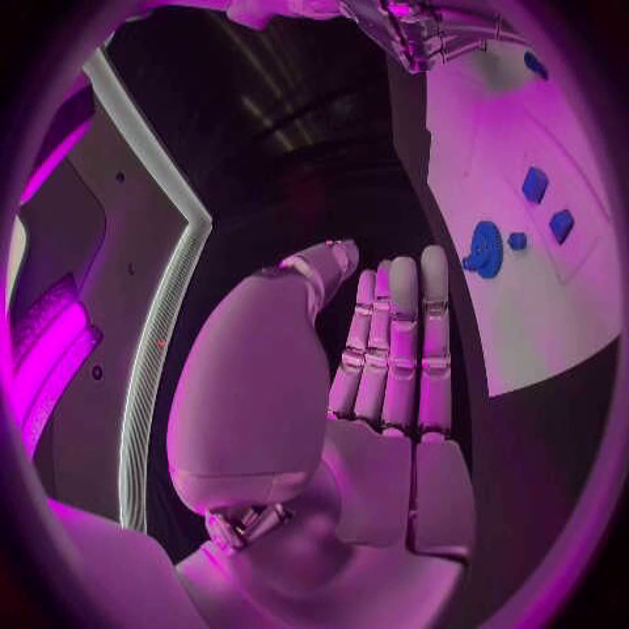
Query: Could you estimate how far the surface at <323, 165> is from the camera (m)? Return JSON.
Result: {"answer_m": 1.041}
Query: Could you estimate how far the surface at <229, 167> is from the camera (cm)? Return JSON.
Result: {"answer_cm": 112.6}
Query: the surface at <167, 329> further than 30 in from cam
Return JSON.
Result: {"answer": true}
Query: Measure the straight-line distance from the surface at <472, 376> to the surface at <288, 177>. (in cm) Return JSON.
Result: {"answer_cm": 138.0}
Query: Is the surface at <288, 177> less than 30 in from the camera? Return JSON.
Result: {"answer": false}
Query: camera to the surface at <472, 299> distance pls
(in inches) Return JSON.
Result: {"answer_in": 8.6}
